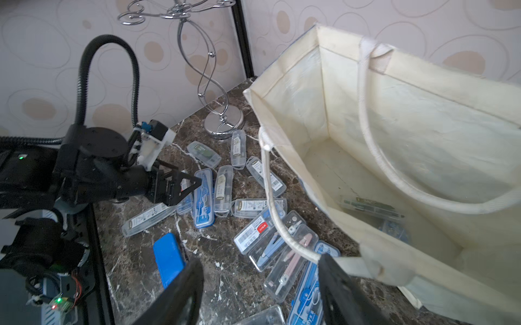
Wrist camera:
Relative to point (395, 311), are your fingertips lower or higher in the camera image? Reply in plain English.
The fingertips are higher in the camera image.

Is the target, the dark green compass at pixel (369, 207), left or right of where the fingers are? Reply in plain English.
To reach the dark green compass at pixel (369, 207), the hand has to go right.

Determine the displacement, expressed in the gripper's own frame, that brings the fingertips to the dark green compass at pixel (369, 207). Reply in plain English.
Measured from the fingertips in the tool frame, the dark green compass at pixel (369, 207) lies 23.0 cm right, 16.5 cm down and 24.4 cm forward.

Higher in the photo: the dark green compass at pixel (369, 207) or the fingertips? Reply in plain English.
In the photo, the dark green compass at pixel (369, 207) appears higher than the fingertips.

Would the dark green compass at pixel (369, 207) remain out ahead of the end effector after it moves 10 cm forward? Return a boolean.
true

